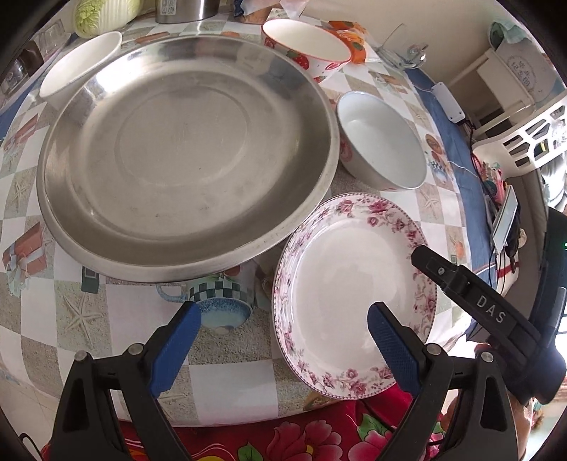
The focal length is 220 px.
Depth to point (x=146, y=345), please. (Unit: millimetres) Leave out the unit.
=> 67
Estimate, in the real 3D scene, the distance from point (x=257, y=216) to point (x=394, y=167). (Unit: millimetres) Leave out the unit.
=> 167
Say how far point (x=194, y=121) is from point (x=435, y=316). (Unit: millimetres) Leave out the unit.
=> 334
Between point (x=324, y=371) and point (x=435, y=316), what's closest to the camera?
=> point (x=324, y=371)
